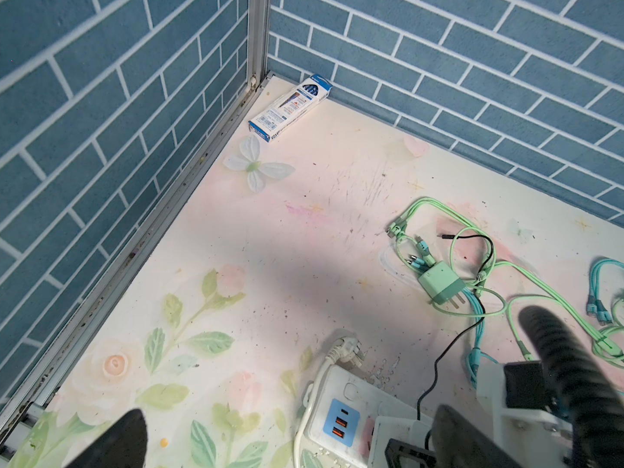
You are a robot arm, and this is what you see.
Measured at the fingertips, my distance to the white power strip at <351, 401> is 266 mm.
